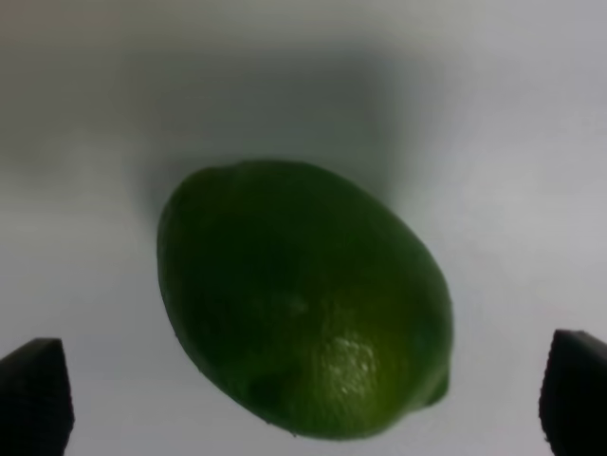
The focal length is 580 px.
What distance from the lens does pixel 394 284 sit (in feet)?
0.434

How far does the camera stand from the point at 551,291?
0.641 ft

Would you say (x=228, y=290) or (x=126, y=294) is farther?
(x=126, y=294)

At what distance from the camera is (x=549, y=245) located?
191mm

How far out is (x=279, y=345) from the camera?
0.410 feet

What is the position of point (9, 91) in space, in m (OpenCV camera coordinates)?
(-0.091, -0.042, 0.179)

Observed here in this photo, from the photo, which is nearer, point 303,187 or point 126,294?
point 303,187

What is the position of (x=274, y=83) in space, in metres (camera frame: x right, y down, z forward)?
(-0.009, -0.044, 0.177)

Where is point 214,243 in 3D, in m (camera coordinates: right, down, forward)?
(-0.021, 0.003, 0.133)

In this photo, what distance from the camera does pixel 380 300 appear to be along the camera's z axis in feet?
0.423

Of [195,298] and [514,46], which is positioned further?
[514,46]

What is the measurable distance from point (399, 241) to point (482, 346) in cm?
8.1

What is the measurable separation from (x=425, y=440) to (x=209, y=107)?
0.142 metres

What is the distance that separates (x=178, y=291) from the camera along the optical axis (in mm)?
139

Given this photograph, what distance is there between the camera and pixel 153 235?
0.631 ft

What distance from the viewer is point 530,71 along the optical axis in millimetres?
174

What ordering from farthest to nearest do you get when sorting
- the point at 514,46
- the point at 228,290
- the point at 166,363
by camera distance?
the point at 166,363 → the point at 514,46 → the point at 228,290

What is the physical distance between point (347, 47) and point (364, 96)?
0.050ft

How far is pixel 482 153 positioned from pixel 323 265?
0.081m

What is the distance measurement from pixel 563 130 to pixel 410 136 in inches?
1.84

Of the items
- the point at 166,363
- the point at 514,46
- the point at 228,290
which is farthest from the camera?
the point at 166,363

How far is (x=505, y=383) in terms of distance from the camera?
8.14 inches

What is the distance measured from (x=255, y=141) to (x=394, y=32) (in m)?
0.053
